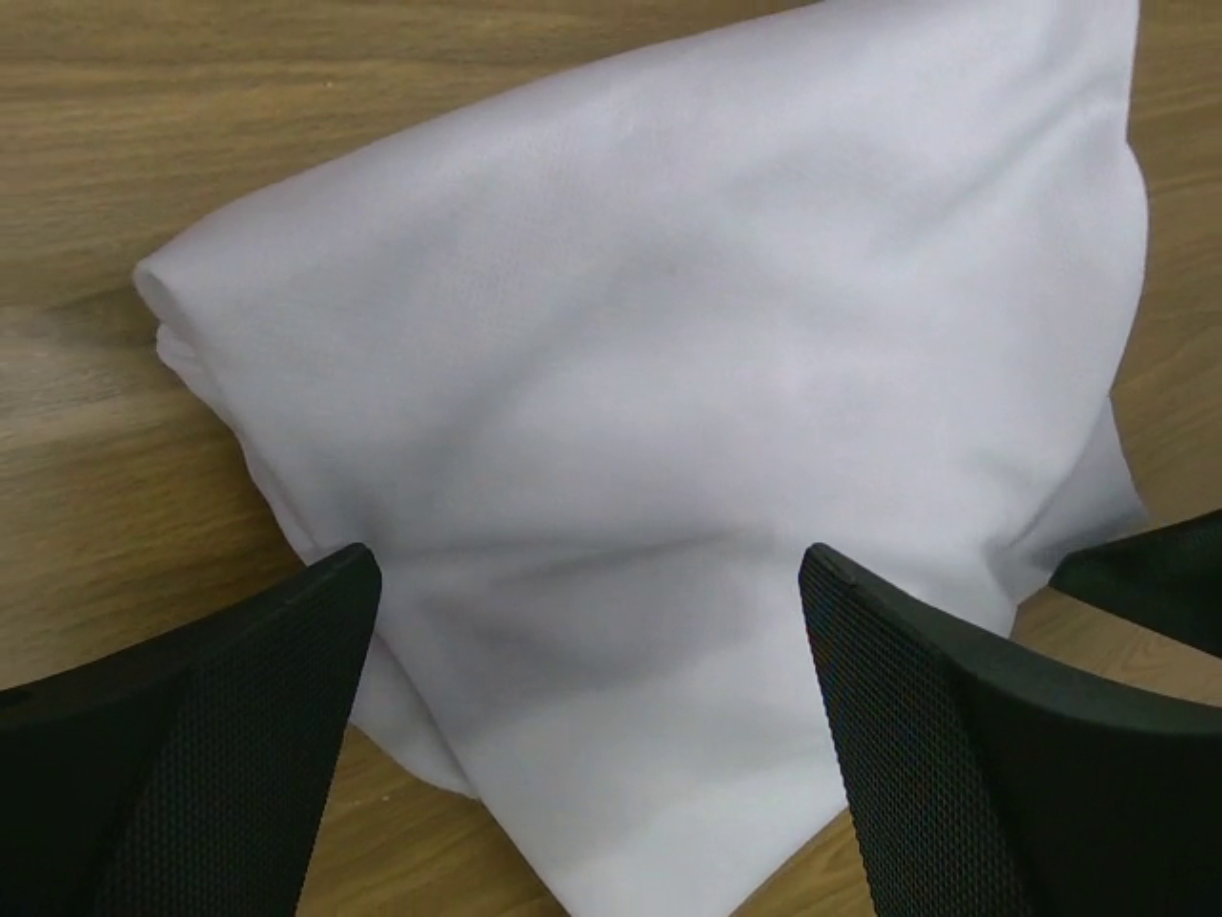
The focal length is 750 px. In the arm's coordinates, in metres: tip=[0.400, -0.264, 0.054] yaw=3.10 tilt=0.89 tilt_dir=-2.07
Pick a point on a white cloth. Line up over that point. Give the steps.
White cloth: at (652, 323)
Spot straight below the gripper: (577, 559)
Error right in the image ≈ 0.013 m
Error up in the image ≈ 0.047 m
Image right, in the arm's axes = (cos(yaw), sin(yaw)) = (cos(3.10), sin(3.10)) = (-0.999, 0.042)
Image up, in the arm's axes = (-sin(yaw), cos(yaw)) = (-0.042, -0.999)
Move = error right × image right + error up × image up = 0.013 × (-0.999, 0.042) + 0.047 × (-0.042, -0.999) = (-0.015, -0.046) m
New position = tip + move = (0.400, -0.264) + (-0.015, -0.046) = (0.385, -0.310) m
Length of the move = √((-0.015)² + (-0.046)²) = 0.048 m
Lined up before the move (within 0.02 m)? 0.048 ≥ 0.02, so no
